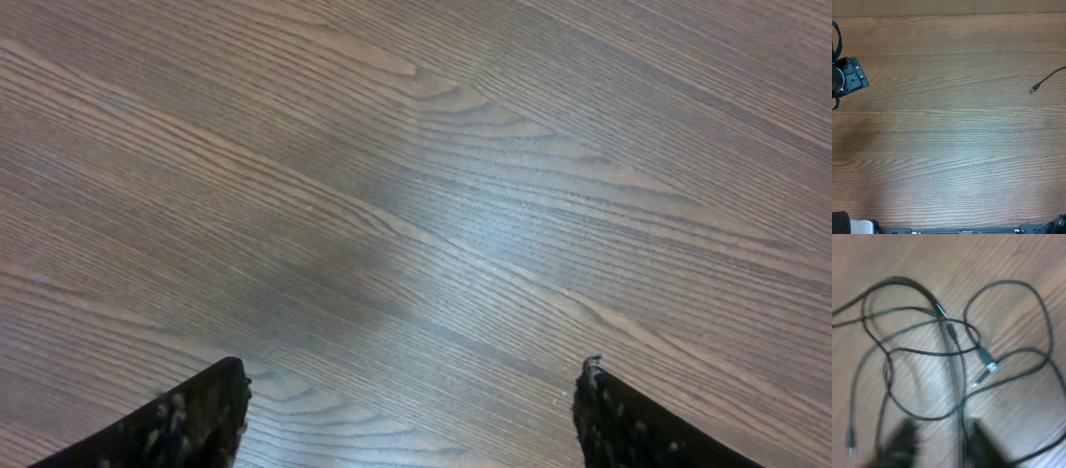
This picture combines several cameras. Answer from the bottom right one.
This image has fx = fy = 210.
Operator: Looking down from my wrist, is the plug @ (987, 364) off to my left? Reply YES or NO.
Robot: NO
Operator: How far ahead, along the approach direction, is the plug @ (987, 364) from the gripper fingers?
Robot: approximately 9.0 inches
